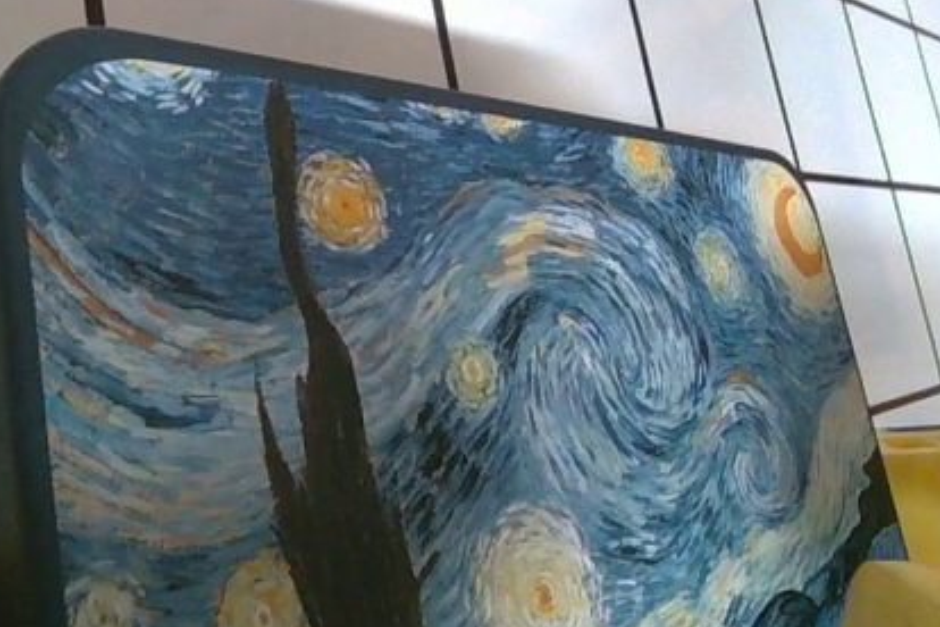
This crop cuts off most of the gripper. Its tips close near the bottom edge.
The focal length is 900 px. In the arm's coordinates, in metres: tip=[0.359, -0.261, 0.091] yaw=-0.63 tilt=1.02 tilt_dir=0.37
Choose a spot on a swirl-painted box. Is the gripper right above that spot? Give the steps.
Swirl-painted box: at (391, 448)
Going straight down, the gripper lands at: (380, 604)
Error right in the picture ≈ 0.002 m
Error up in the picture ≈ 0.018 m
Picture right, in the arm's axes = (cos(yaw), sin(yaw)) = (cos(-0.63), sin(-0.63)) = (0.808, -0.589)
Picture up, in the arm's axes = (-sin(yaw), cos(yaw)) = (0.589, 0.808)
Move = error right * picture right + error up * picture up = 0.002 * (0.808, -0.589) + 0.018 * (0.589, 0.808) = (0.012, 0.013) m
Goal = tip + move = (0.359, -0.261) + (0.012, 0.013) = (0.371, -0.248) m
Distance to move = sqrt(0.012^2 + 0.013^2) = 0.018 m
Lined up (within 0.02 m)? 0.018 < 0.02, so yes
